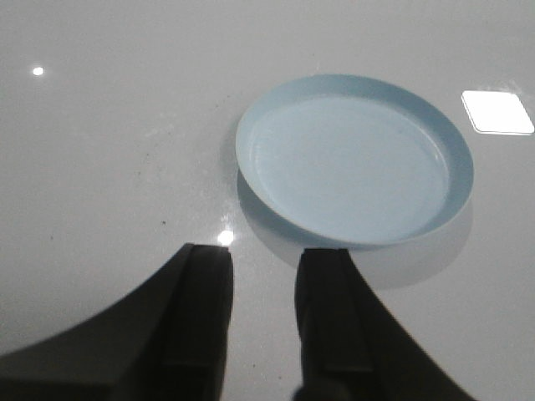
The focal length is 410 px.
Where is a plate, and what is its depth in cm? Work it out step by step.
Location: (349, 156)
Opposite edges: (237, 159), (471, 159)
Apparent size = 471 - 237 = 234 px
True size: about 18.6 cm
Depth = focal length * true size / apparent size = 410 * 18.6 / 234 = 32.6 cm
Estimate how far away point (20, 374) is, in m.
0.061
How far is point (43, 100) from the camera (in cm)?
37.9
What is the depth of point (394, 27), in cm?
48.6
